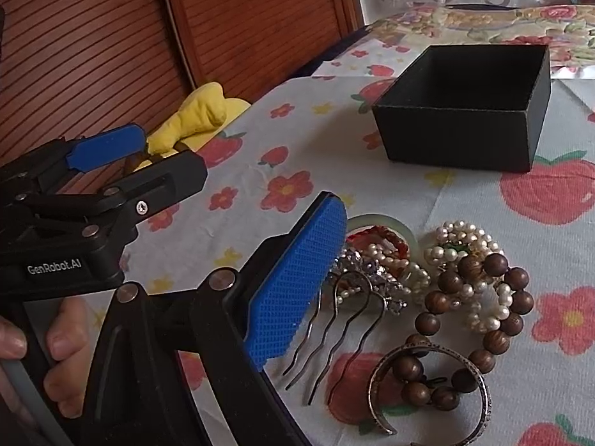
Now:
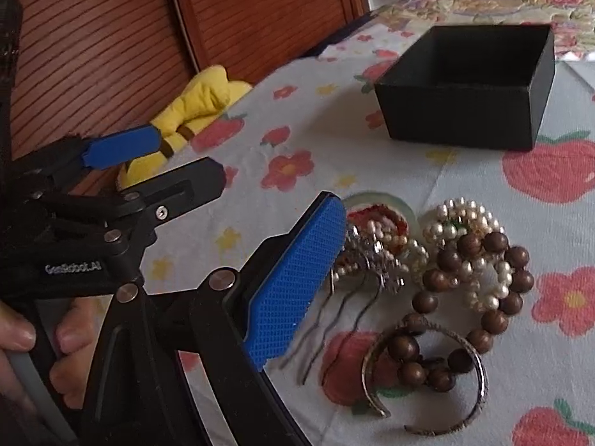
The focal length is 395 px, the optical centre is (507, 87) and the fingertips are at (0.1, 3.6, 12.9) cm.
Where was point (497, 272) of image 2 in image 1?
[498, 294]
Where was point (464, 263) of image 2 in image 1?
[465, 285]
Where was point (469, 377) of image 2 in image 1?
[472, 396]
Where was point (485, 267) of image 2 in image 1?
[485, 289]
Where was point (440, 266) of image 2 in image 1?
[441, 288]
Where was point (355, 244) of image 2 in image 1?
[357, 267]
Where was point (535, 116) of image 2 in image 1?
[532, 137]
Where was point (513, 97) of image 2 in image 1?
[510, 119]
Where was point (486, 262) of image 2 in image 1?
[486, 284]
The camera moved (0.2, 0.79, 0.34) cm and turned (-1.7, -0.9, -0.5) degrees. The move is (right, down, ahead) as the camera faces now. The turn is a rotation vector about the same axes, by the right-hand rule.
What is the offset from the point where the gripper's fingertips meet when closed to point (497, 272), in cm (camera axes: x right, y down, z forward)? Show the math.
In image 1: (498, 294)
Lens distortion: too large to triangulate
Depth ≈ 18.7 cm
Right of the camera ≈ -0.5 cm
Down from the camera ≈ 9.5 cm
Offset = (right, down, depth) - fingertips = (-0.5, 9.5, 18.7) - (0.1, 3.6, 12.9) = (-0.6, 5.9, 5.8) cm
Would closing now pinch that exact spot? no
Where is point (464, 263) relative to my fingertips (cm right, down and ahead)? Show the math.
In image 1: (465, 285)
Lens distortion: too large to triangulate
Depth ≈ 19.3 cm
Right of the camera ≈ -2.3 cm
Down from the camera ≈ 9.3 cm
Offset = (right, down, depth) - fingertips = (-2.3, 9.3, 19.3) - (0.1, 3.6, 12.9) = (-2.4, 5.7, 6.4) cm
Would closing now pinch that exact spot? no
